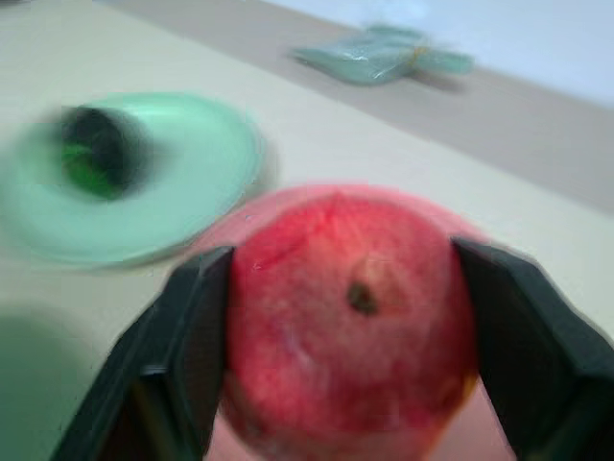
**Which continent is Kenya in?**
Kenya is in Africa.

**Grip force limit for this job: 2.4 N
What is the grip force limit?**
The grip force limit is 2.4 N.

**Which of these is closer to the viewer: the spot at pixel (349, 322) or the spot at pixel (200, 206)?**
the spot at pixel (349, 322)

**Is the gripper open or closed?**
Partly open, around a red fruit

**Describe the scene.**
A gripper with dark fingers is around a round red fruit, with a pink plate beneath it. Behind it, a blurry dark object with a bit of green sits on a light green plate. A tied, teal plastic-looking bundle lies farther back on the pale surface.

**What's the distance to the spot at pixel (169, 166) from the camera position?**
~30.7 centimeters

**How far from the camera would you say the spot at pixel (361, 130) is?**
~35.9 centimeters

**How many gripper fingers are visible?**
Two gripper fingers are visible.

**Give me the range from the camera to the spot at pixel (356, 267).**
~8.5 centimeters

